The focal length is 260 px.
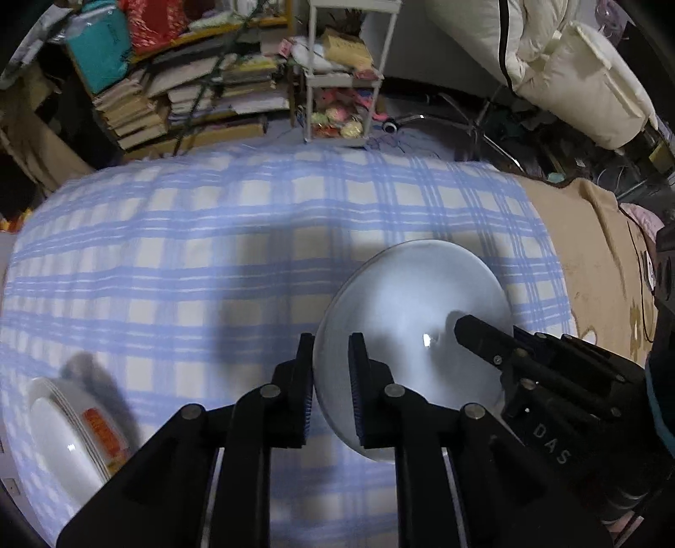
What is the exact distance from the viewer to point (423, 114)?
2.552ft

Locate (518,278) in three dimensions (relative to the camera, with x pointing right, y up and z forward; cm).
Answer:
(18.8, -0.4, 21.8)

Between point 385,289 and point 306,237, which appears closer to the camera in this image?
point 385,289

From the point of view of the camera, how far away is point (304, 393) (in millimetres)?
80

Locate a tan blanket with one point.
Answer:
(591,236)

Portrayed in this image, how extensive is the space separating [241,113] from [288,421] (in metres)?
0.91

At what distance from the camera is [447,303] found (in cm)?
14.4

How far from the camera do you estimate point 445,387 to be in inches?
5.39

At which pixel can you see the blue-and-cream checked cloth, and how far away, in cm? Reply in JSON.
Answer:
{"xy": [211, 253], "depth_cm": 20.6}

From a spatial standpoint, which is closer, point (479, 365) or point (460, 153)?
point (479, 365)

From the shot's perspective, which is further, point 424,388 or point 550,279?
point 550,279

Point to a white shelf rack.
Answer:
[338,89]

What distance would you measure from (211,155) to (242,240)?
0.14m

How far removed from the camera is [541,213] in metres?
0.26

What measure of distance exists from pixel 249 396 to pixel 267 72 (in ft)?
2.83

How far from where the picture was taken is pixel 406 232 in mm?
228

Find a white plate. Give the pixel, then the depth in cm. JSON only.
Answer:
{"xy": [414, 312], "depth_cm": 14.6}

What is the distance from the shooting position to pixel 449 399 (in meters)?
0.13

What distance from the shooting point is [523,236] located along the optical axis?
24.1cm

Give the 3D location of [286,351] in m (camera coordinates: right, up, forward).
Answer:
(-0.034, -0.056, 0.181)

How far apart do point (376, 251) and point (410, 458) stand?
0.18m
